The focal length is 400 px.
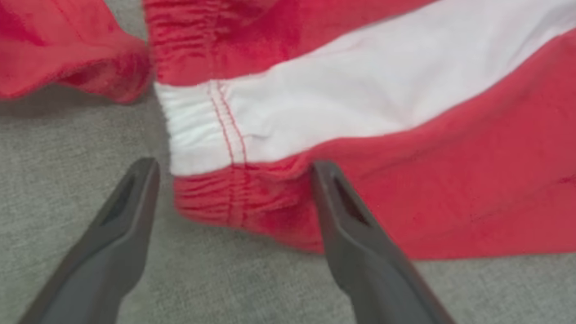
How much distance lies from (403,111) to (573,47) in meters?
0.092

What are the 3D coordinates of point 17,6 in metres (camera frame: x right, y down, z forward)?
(-0.095, -0.055, 0.129)

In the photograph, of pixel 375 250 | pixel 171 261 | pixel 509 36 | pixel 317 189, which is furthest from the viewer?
pixel 509 36

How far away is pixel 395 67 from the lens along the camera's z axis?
0.126 meters

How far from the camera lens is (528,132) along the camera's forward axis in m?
0.155

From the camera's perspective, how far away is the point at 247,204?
0.107 meters

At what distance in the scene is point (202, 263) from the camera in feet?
0.421

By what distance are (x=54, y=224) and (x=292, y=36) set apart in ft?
0.309

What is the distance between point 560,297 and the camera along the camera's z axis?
0.159 m

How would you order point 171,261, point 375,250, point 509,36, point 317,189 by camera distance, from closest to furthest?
point 375,250
point 317,189
point 171,261
point 509,36

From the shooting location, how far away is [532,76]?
5.92 inches

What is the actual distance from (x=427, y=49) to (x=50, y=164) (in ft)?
0.427

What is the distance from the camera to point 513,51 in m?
0.147

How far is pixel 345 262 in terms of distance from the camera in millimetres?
85

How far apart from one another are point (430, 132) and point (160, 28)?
0.085m

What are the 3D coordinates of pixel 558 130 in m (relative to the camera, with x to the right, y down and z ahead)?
(0.102, -0.012, 0.159)

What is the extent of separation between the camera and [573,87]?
6.43 inches

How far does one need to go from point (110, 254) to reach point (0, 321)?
68 mm

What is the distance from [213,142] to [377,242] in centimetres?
4.5

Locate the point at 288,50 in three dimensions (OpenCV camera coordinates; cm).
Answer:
(0.0, -3.3, 11.6)

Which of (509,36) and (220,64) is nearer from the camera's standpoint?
(220,64)

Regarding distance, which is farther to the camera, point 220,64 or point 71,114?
point 71,114

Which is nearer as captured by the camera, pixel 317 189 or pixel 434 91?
pixel 317 189
